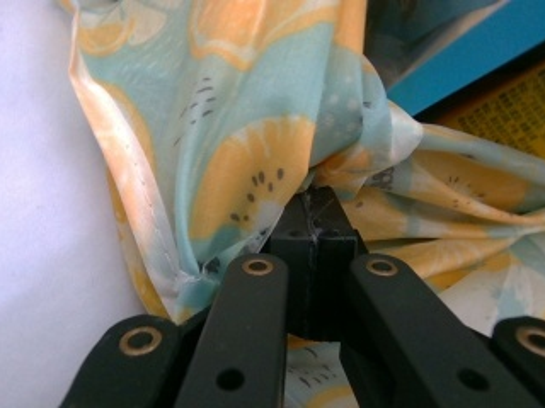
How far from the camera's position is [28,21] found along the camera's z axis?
0.300ft

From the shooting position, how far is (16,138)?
81 mm

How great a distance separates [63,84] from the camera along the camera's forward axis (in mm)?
90

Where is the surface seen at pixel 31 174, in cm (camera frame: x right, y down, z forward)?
(-5.4, -0.7, 8.0)

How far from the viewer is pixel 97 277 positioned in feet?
0.26

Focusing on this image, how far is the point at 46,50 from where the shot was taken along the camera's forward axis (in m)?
0.09

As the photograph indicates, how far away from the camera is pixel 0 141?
0.08 m

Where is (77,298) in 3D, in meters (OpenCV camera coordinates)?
(-0.042, 0.020, 0.077)

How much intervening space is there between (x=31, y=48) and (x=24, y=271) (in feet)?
0.18

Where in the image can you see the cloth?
(239, 128)

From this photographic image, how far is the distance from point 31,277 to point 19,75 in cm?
4.9

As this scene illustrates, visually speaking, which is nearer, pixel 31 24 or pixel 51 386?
pixel 51 386

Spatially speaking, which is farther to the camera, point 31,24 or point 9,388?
point 31,24

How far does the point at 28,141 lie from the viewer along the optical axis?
0.268 ft

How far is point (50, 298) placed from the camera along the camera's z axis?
7.5 centimetres
